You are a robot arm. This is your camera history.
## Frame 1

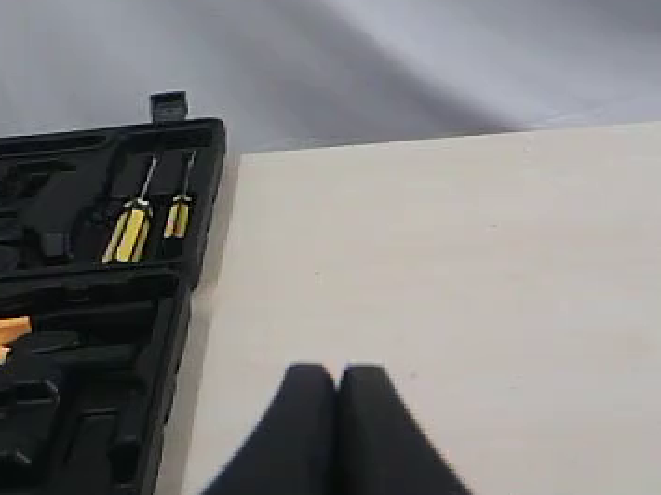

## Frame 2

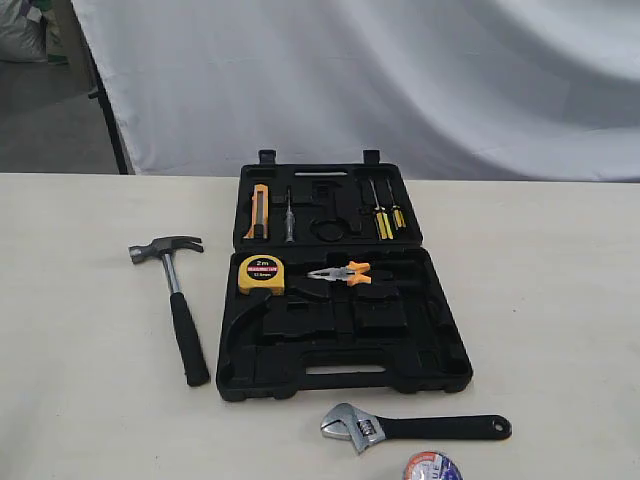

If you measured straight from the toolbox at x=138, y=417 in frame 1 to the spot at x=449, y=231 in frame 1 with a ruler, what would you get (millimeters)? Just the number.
246
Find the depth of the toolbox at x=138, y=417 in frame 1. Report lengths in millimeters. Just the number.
401
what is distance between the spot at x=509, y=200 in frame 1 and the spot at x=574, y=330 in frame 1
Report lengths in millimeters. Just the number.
144
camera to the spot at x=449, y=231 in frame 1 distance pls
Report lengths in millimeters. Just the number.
571
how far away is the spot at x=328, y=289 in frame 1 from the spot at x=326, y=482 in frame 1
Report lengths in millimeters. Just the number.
438
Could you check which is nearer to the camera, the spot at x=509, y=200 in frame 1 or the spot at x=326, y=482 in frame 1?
spot at x=326, y=482 in frame 1
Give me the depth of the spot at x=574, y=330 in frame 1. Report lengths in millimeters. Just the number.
474
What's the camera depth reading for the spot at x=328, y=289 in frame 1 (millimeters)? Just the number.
528
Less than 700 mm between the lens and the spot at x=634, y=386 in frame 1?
yes
